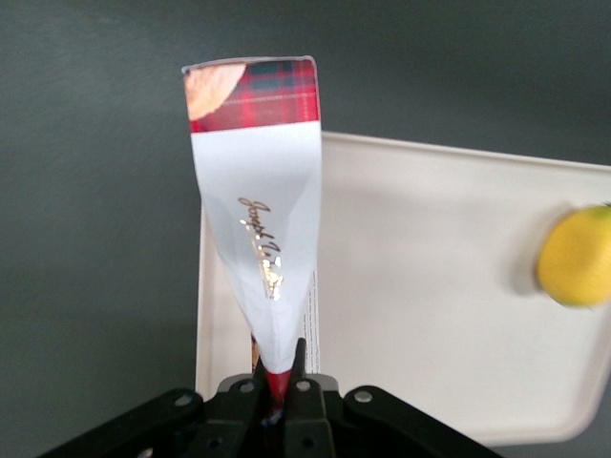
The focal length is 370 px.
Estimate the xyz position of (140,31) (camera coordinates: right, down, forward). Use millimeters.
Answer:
(-101, -122, 222)

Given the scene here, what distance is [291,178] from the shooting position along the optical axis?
116 millimetres

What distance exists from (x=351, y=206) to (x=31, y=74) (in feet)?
0.71

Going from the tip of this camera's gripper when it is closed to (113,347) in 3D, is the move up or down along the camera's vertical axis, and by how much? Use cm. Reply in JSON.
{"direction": "down", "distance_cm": 3.2}

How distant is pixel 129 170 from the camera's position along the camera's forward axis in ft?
0.79

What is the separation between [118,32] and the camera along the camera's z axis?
0.22 meters

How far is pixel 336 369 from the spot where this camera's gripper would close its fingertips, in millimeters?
161

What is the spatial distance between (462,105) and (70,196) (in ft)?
0.92

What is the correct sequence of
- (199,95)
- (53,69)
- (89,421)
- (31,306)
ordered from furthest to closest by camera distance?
(89,421), (31,306), (53,69), (199,95)

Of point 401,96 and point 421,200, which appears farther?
point 421,200

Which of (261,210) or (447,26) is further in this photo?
(447,26)

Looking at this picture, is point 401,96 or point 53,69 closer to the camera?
point 53,69

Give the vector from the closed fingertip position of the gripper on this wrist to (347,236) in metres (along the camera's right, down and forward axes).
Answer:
(0.041, -0.051, 0.117)

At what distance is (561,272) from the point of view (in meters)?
0.30

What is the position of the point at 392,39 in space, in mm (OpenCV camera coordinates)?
(57, -132, 250)

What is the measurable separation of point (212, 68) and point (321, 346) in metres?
0.24

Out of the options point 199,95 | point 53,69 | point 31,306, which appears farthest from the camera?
point 31,306

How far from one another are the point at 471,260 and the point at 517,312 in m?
0.07

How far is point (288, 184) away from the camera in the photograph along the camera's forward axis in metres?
0.12

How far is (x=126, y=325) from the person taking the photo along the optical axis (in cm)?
26.9

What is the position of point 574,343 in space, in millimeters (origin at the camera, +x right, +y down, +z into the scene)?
(255, 105, 353)

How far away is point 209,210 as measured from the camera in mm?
118

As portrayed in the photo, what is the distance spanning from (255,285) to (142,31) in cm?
19.1

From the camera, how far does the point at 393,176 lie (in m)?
0.28

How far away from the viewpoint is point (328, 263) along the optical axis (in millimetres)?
283

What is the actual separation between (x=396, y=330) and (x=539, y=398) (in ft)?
0.59

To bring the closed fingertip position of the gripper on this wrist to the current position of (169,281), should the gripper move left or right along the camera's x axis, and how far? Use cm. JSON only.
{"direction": "left", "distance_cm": 8.8}
